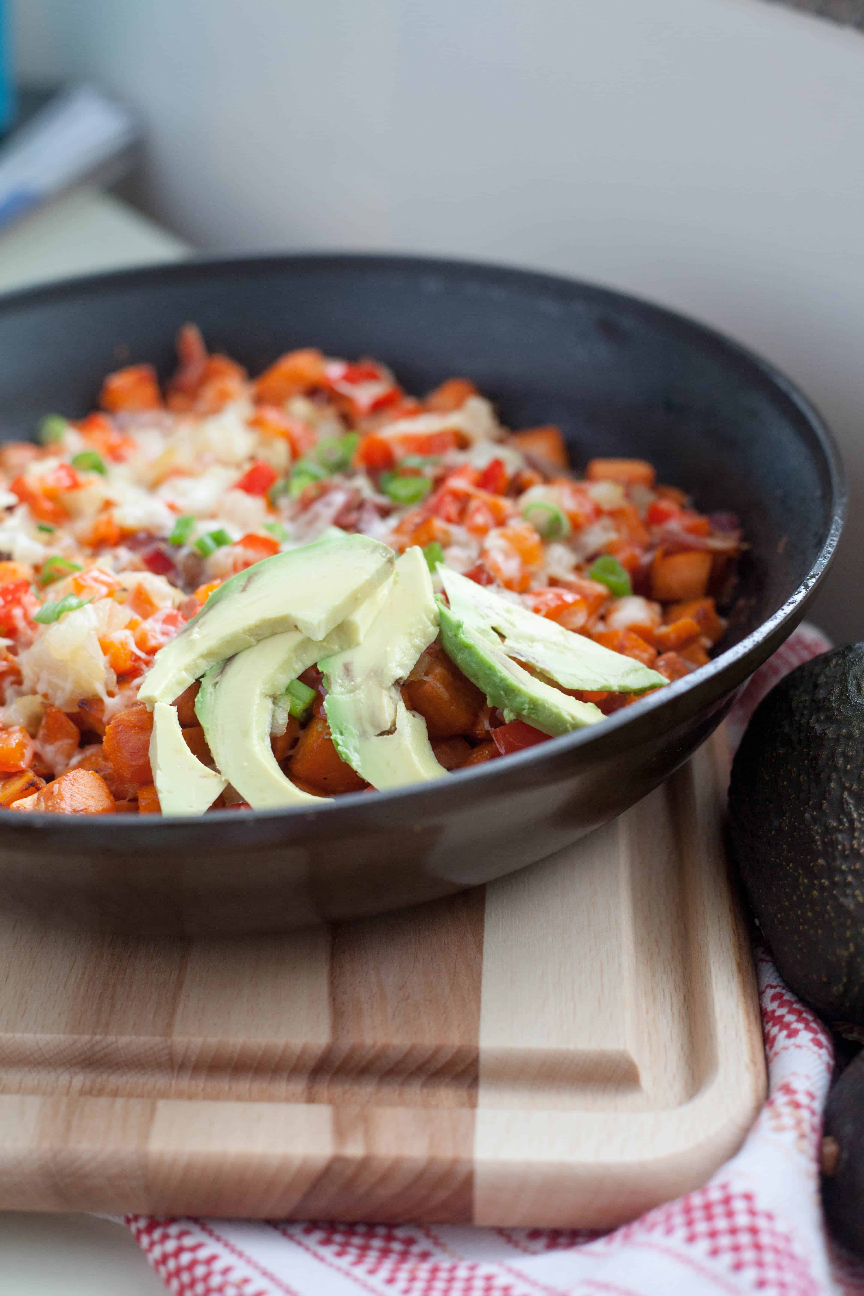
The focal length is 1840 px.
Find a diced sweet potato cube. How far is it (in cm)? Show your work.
Position in the image: (71, 796)
Edge pixels: (13, 802), (109, 792)
Size in the image = sqrt((109 - 13)^2 + (802 - 792)^2) = 97 px
Actual size: about 2.6 cm
Depth = focal length * actual size / size in the image = 1840 * 2.6 / 97 = 49.3 cm
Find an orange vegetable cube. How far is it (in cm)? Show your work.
Position in the image: (130, 743)
Edge pixels: (128, 706), (131, 782)
Size in the image = sqrt((131 - 128)^2 + (782 - 706)^2) = 76 px
Actual size: about 2.1 cm
Depth = focal length * actual size / size in the image = 1840 * 2.1 / 76 = 50.8 cm
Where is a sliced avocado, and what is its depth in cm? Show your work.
Position in the image: (271, 608)
Edge pixels: (139, 691), (385, 546)
Size in the image = sqrt((385 - 139)^2 + (691 - 546)^2) = 286 px
Actual size: about 7.8 cm
Depth = focal length * actual size / size in the image = 1840 * 7.8 / 286 = 50.2 cm
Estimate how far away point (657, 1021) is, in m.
0.495
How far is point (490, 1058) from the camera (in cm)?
48.1
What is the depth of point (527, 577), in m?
0.587
